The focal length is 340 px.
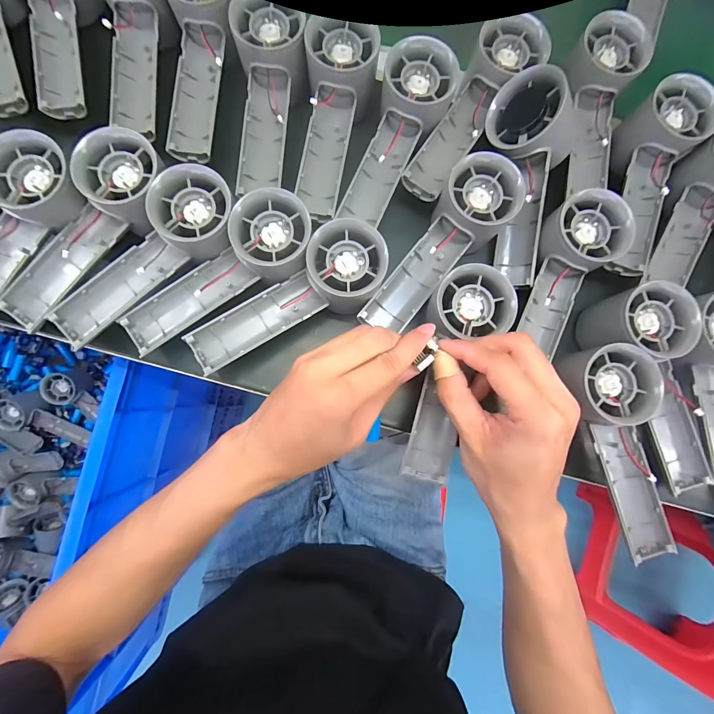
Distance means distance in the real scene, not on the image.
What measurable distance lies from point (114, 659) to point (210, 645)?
0.344 meters

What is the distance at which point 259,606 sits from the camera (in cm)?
30.5

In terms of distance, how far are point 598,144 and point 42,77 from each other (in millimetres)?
462

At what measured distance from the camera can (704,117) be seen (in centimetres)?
27.1

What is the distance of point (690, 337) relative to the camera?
246 millimetres

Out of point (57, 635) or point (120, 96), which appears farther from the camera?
point (120, 96)

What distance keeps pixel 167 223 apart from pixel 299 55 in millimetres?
170

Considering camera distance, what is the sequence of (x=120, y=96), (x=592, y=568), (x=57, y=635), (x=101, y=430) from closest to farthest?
(x=57, y=635) < (x=120, y=96) < (x=101, y=430) < (x=592, y=568)

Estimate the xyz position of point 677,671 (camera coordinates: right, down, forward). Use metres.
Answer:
(0.658, 0.646, 0.693)

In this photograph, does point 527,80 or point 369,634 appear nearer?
point 527,80

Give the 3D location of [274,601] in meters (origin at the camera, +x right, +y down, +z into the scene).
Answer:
(-0.076, 0.226, 0.311)

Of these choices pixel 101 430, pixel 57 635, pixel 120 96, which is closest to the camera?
pixel 57 635

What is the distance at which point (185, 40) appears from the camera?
0.276m

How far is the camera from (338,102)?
27.6 centimetres

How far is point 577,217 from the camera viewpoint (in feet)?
0.850

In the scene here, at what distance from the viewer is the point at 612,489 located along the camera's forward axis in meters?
0.254

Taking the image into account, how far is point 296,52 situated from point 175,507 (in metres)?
0.355

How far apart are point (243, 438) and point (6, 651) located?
0.726 feet

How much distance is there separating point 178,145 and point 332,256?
0.523ft

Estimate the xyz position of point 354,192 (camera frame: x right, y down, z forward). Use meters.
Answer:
(-0.002, -0.134, 0.275)

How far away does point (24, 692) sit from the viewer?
20.8 cm

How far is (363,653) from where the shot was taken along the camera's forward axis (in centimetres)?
28.9
